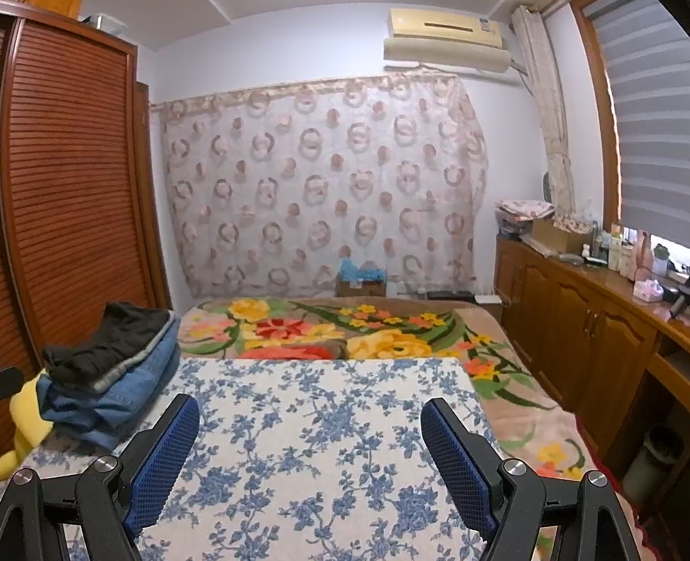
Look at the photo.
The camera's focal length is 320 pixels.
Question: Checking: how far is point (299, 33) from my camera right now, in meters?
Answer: 1.805

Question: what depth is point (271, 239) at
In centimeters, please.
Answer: 222.4

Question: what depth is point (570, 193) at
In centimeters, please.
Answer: 166.6

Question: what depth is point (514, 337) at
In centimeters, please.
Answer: 192.2

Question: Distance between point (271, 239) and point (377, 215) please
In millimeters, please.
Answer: 749

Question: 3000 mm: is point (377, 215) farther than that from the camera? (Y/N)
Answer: N.

